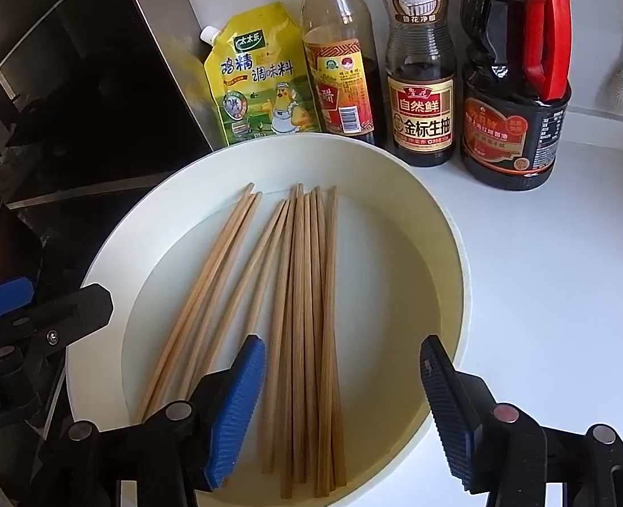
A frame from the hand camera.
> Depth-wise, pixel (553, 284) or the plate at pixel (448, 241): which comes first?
the plate at pixel (448, 241)
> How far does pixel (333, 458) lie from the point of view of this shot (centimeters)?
17.7 cm
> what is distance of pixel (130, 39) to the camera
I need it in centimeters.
27.3 cm
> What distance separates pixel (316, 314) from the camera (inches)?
9.3 in
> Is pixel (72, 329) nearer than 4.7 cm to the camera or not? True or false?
false
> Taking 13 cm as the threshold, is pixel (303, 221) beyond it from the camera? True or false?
true
